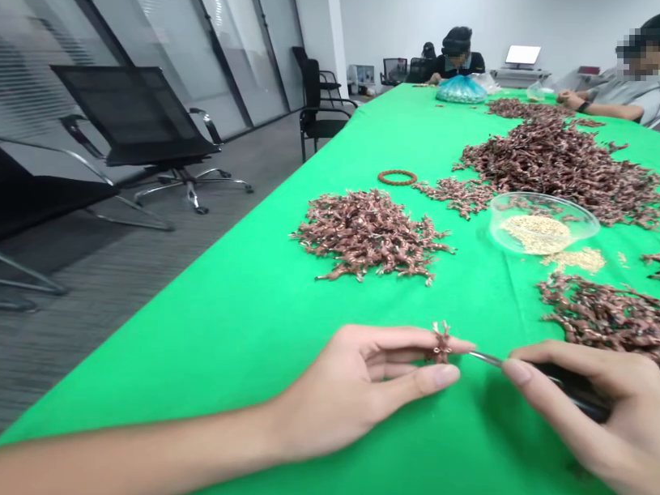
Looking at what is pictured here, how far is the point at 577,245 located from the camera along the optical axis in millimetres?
300

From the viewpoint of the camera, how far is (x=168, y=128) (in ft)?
7.257

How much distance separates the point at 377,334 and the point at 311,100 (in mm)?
2388

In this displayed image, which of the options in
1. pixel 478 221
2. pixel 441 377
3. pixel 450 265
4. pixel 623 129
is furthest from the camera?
pixel 623 129

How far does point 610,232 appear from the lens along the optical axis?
12.17 inches

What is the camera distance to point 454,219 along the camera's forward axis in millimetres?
382

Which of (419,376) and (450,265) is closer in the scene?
(419,376)

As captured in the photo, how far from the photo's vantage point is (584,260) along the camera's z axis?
0.275m

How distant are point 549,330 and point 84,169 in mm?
1728

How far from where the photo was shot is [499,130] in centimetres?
81.4

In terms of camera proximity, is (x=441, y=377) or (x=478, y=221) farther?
(x=478, y=221)

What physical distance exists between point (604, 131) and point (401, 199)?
106.7cm

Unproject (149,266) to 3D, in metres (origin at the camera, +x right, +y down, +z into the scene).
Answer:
(-0.825, 0.115, 1.523)

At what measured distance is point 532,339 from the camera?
0.214 metres

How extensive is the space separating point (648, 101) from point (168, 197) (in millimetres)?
2674

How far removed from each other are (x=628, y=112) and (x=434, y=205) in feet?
4.547

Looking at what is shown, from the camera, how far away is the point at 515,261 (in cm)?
29.5

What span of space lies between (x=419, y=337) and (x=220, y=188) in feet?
6.799

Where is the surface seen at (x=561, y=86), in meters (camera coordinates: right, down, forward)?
(4.510, -4.281, 3.907)

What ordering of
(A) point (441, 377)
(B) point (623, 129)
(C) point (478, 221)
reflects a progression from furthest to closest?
(B) point (623, 129) → (C) point (478, 221) → (A) point (441, 377)

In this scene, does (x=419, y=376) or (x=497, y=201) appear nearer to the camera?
(x=419, y=376)

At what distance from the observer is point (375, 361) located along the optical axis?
201 millimetres

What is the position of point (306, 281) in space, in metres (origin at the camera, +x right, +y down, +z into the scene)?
(-0.023, 0.053, 0.327)
